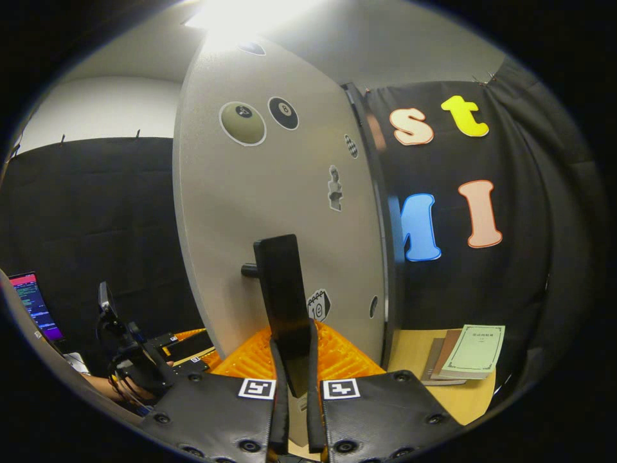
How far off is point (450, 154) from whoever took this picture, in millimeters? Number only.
633
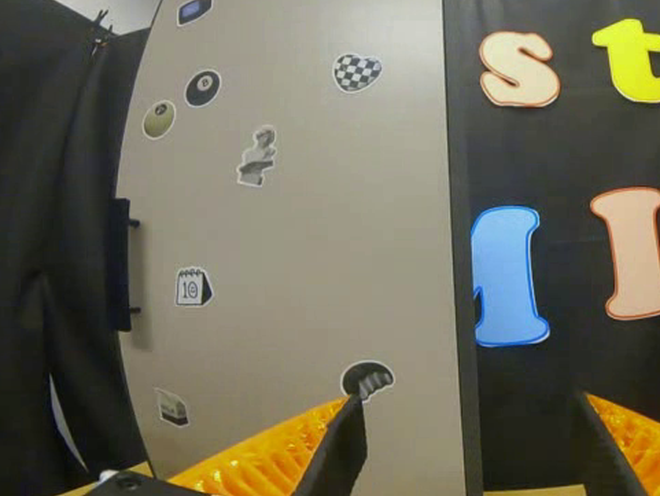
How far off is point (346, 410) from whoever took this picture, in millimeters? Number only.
145
